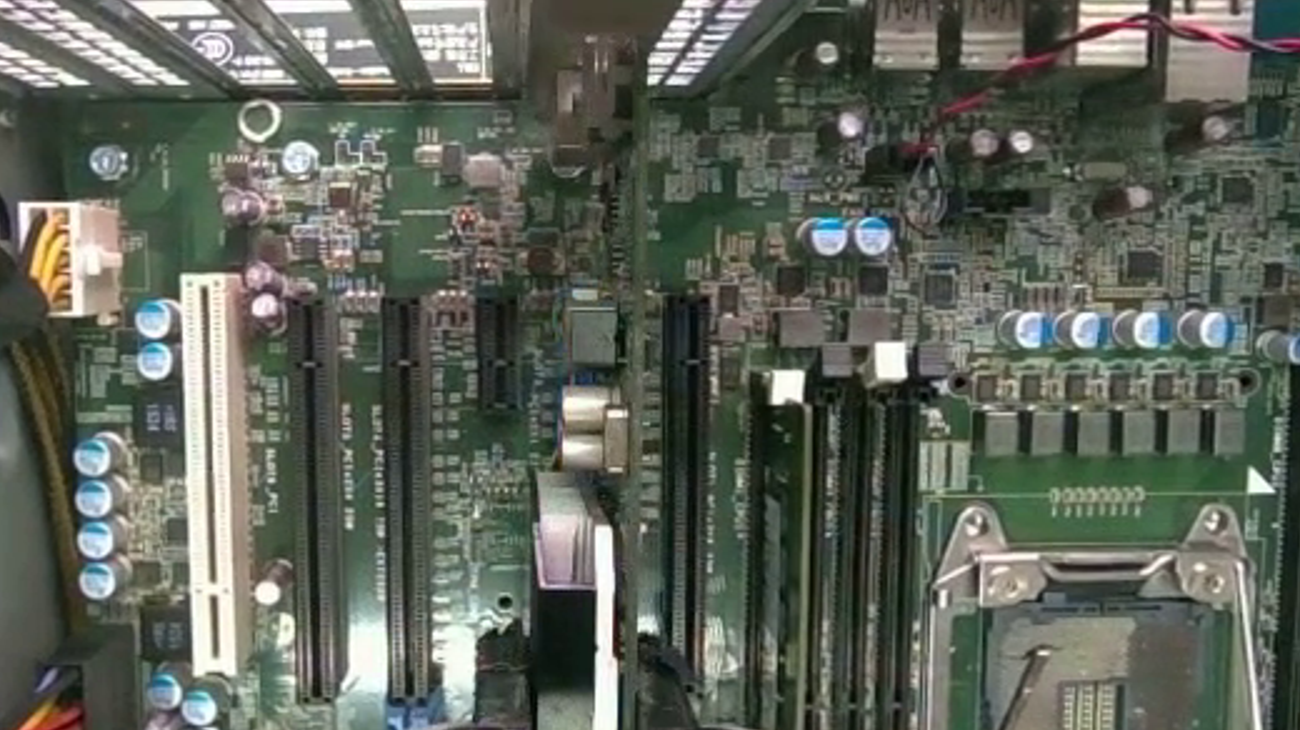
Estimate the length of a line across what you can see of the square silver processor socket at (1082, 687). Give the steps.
True size: about 7.5 cm
Opposite edges: (928, 687), (1261, 687)
Size in pixels = 1261 - 928 = 333 px
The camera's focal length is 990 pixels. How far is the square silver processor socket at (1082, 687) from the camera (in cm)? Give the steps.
Distance from the camera = focal length * true size / size in pixels = 990 * 7.5 / 333 = 22.3 cm
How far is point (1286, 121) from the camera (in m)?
0.218
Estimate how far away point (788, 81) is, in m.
0.215
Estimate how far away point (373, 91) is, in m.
0.210
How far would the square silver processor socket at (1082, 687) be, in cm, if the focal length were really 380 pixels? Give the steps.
Distance from the camera = focal length * true size / size in pixels = 380 * 7.5 / 333 = 8.6 cm
